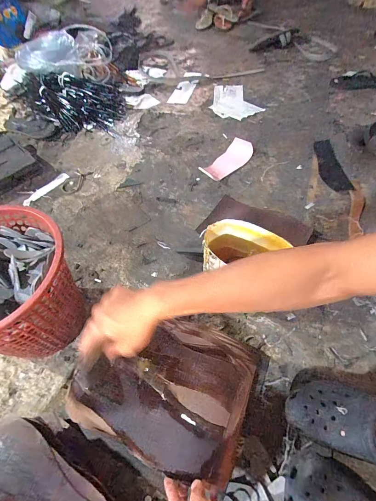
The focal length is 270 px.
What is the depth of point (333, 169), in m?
0.896
